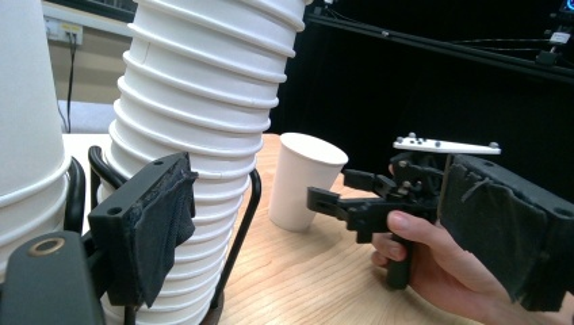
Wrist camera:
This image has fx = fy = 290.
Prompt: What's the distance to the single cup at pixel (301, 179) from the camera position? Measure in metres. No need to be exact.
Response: 0.35 metres from the camera.

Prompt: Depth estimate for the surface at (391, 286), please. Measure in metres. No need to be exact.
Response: About 0.32 metres.

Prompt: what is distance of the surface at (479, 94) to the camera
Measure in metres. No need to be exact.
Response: Somewhere near 1.05 metres.

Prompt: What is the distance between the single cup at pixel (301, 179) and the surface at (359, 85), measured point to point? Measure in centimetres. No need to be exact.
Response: Roughly 115 centimetres.

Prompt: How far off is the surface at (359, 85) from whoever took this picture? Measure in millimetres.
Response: Approximately 1381 millimetres.

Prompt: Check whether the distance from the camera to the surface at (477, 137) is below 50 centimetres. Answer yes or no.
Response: No

